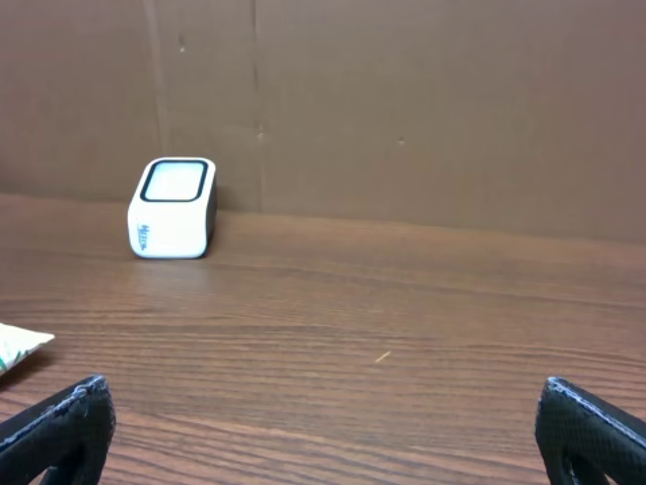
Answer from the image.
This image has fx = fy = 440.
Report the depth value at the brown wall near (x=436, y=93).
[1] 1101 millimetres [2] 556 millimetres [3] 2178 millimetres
[2] 556 millimetres
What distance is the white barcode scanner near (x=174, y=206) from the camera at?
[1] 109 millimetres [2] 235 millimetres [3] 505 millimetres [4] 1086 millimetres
[3] 505 millimetres
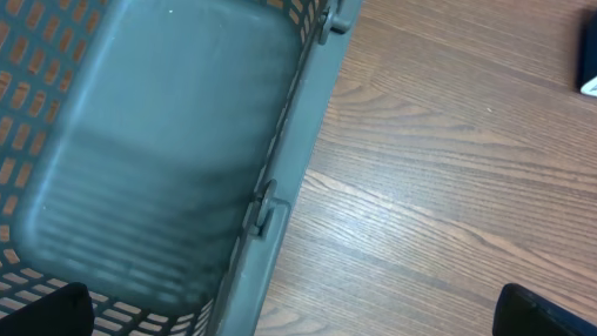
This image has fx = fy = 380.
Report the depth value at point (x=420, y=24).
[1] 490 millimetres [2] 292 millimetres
[1] 490 millimetres
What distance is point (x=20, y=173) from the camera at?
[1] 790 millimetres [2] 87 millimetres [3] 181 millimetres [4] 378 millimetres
[4] 378 millimetres
